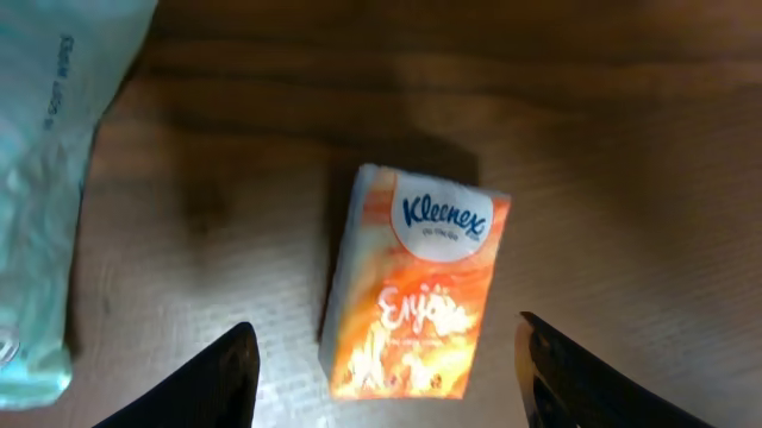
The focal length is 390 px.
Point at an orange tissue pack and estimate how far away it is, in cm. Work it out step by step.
Pixel: (416, 285)
Endpoints: (385, 398), (435, 177)
Span in the image = √((435 - 385)² + (398 - 177)²) = 227 px
True span ≈ 7.0 cm
Distance from the camera = focal length · true span / span in the image = 390 · 7.0 / 227 = 12.0 cm
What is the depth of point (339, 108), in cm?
13.9
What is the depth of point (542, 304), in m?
0.178
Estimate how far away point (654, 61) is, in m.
0.179
